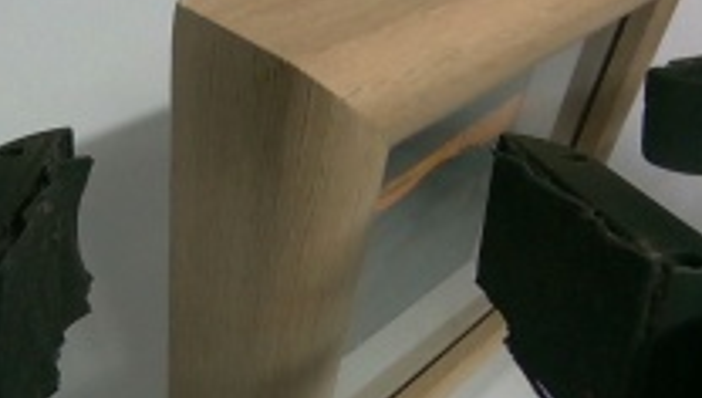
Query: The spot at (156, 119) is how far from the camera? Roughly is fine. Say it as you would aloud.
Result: two hundred twenty-five millimetres
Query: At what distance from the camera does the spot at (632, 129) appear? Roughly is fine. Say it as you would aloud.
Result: three hundred twenty-eight millimetres
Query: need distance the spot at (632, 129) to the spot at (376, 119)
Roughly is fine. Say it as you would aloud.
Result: two hundred sixty-five millimetres
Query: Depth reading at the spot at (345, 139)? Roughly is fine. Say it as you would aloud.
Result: eighty-five millimetres
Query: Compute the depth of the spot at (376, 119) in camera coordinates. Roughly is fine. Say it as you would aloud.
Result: eighty-nine millimetres
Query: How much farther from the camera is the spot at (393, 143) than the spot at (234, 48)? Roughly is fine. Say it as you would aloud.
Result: twenty-eight millimetres
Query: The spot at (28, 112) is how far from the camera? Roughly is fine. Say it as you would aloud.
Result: two hundred five millimetres
